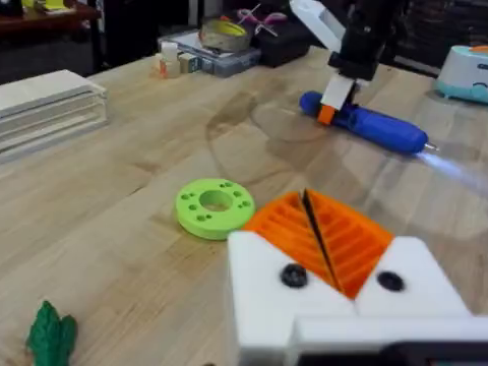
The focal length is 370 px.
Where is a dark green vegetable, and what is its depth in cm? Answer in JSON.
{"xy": [50, 333], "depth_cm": 26.9}
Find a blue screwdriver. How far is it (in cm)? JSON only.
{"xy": [379, 124], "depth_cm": 57.0}
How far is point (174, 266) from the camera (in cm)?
35.8
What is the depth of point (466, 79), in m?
0.708
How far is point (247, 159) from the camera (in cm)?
51.9
